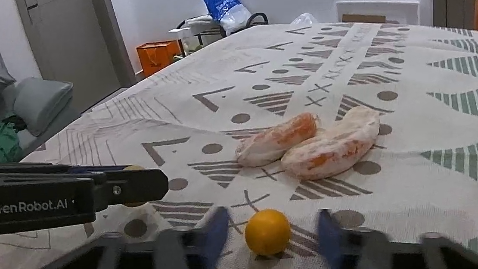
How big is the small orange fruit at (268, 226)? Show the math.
True span ≈ 2.6 cm
Opposite edges: (268, 209), (268, 258)
Apparent span = 258 - 209 = 49 px
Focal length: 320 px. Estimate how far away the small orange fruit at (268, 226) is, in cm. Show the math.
Depth = focal length * true span / apparent span = 320 * 2.6 / 49 = 17.0 cm
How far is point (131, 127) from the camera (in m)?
0.32
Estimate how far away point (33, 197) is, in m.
0.10
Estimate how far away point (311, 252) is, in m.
0.16
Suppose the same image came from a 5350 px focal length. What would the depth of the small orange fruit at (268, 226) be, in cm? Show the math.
Depth = focal length * true span / apparent span = 5350 * 2.6 / 49 = 283.9 cm
